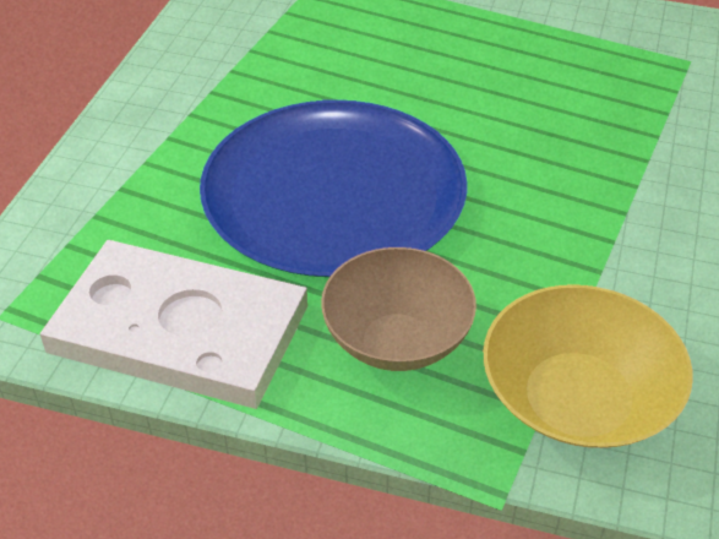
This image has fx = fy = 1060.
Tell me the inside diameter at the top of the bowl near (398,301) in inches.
4.7 inches
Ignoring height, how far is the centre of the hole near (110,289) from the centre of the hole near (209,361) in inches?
4.7 inches
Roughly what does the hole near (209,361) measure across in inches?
0.8 inches
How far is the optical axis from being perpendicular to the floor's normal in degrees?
46 degrees
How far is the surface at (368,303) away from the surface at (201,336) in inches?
5.6 inches
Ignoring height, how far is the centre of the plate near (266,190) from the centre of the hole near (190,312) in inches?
8.1 inches
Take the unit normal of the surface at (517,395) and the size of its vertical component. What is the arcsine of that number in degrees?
44 degrees
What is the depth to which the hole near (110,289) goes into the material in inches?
0.5 inches
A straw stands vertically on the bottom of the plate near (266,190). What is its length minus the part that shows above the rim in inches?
0.6 inches
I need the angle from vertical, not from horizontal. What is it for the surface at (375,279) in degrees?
35 degrees
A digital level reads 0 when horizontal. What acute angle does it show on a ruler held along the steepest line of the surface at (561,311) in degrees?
50 degrees
